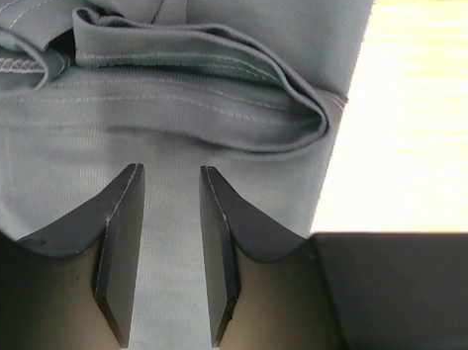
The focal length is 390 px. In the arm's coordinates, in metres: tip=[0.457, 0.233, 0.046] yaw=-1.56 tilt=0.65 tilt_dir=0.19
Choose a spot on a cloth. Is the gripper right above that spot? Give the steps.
Cloth: pixel (54, 40)
Going straight down, the gripper lands at: (176, 159)
Error right in the picture ~ -0.048 m
Error up in the picture ~ 0.052 m
Picture right, in the arm's axes = (cos(yaw), sin(yaw)) = (cos(-1.56), sin(-1.56)) = (0.011, -1.000)
Picture up, in the arm's axes = (-sin(yaw), cos(yaw)) = (1.000, 0.011)
Move = error right * picture right + error up * picture up = -0.048 * (0.011, -1.000) + 0.052 * (1.000, 0.011) = (0.051, 0.049) m
Target = tip + move = (0.457, 0.233) + (0.051, 0.049) = (0.508, 0.282) m
Distance to move = sqrt(0.051**2 + 0.049**2) = 0.071 m
Lined up (within 0.02 m)? 0.071 >= 0.02, so no
